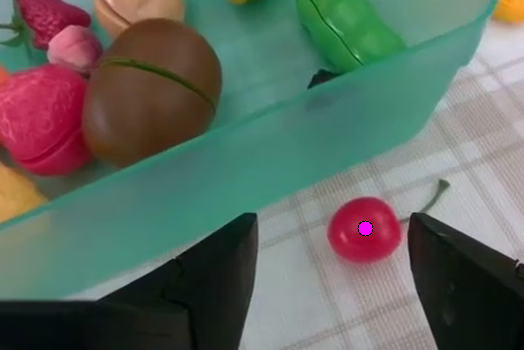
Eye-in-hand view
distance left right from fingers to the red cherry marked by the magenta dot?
right: 0.012 m
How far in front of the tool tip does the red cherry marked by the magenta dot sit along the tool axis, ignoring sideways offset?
0.019 m
